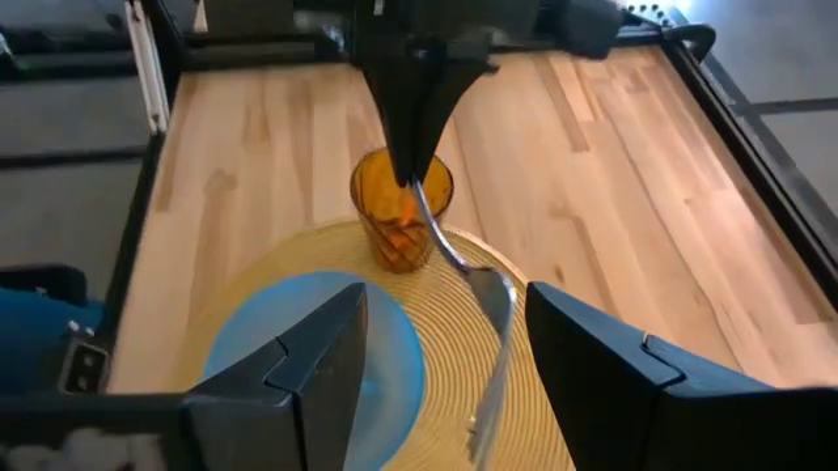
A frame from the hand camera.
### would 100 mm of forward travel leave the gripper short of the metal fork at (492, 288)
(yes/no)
no

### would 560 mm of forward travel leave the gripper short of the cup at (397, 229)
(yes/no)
no

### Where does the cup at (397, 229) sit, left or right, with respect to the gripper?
left

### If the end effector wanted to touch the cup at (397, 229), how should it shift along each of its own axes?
left by 2.7 cm, down by 6.5 cm, forward by 23.3 cm

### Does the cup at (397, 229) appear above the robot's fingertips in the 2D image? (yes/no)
yes

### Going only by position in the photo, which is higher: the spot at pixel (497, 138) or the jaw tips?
the spot at pixel (497, 138)

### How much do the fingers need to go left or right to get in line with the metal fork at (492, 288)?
right by 1.7 cm

